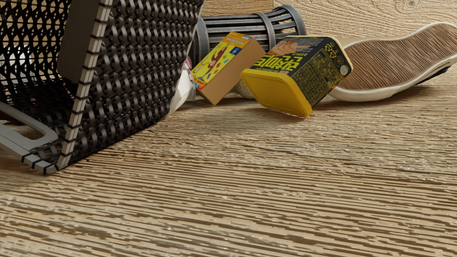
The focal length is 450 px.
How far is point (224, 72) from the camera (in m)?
0.776
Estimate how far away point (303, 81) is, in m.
0.634
